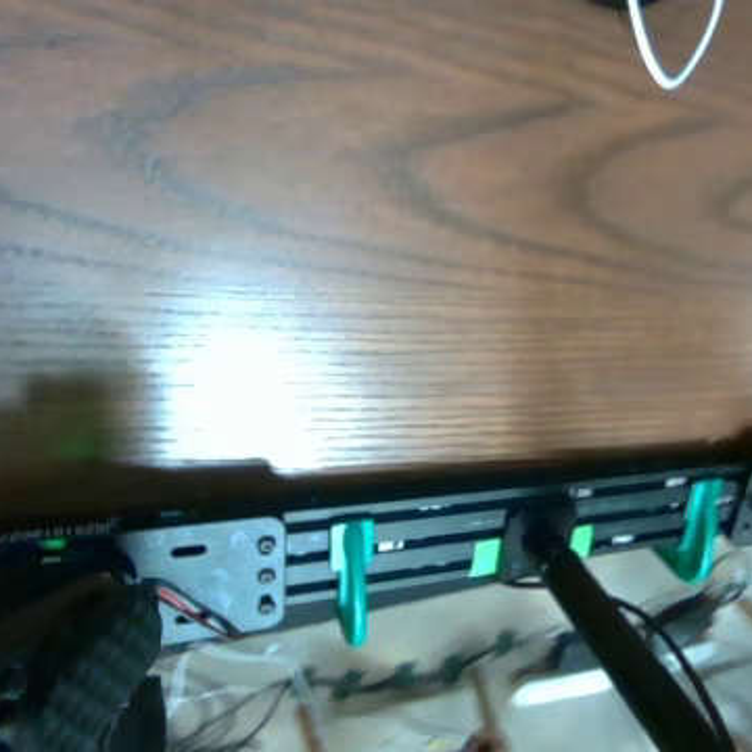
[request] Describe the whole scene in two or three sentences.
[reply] A brown wood-grain tabletop fills most of the view, with a bright patch of light reflecting off it. Along its near edge runs a dark grooved rail holding a silver metal plate, green plastic pieces and a black pole. Below the rail, blurry cables and other items lie on a pale surface.
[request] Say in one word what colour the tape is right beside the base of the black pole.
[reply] Green
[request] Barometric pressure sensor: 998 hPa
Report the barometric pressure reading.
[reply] The barometric pressure reading is 998 hPa.
[request] The black metal rail at (x=420, y=546), left of the hand or right of it?
[reply] left
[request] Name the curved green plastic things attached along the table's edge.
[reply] hooks or clamp handles
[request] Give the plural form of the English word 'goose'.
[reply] geese
